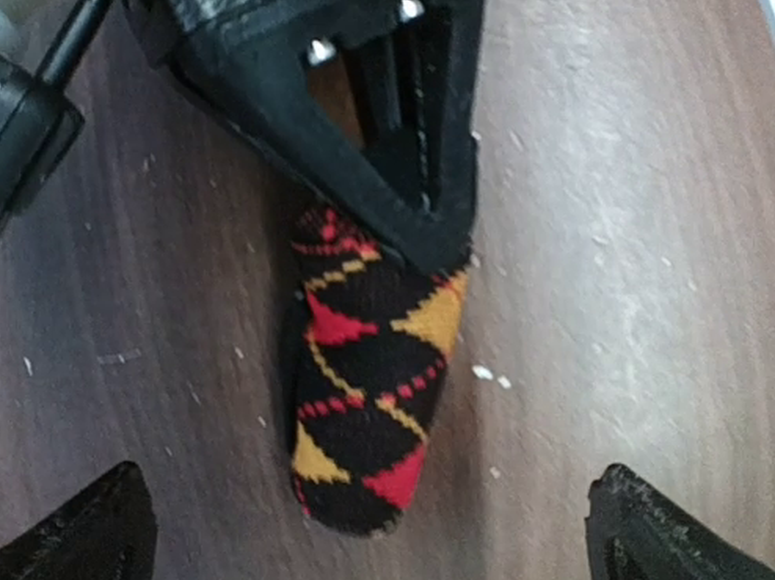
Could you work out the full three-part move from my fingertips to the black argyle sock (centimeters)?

Should be 0.1 cm to the right, 0.6 cm up and 2.9 cm forward.

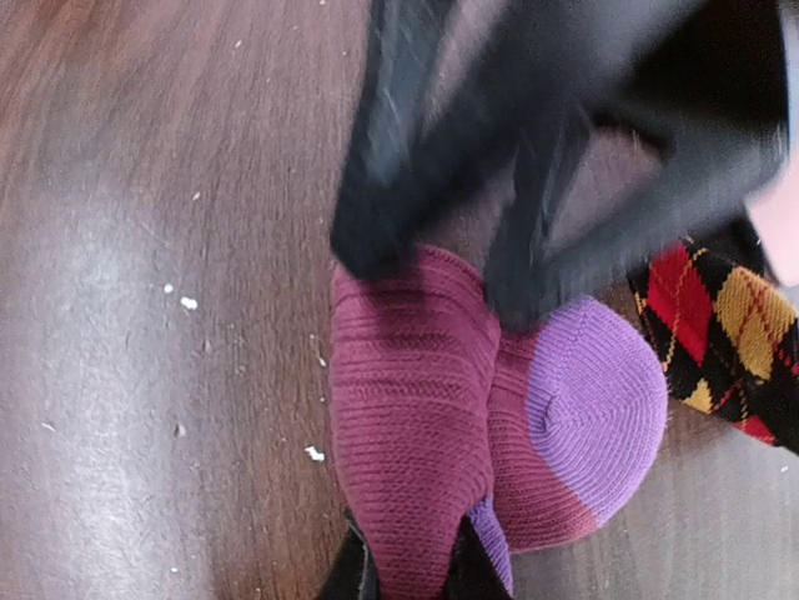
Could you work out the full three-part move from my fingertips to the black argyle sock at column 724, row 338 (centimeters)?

Should be 11.2 cm to the right, 2.5 cm up and 4.3 cm forward.

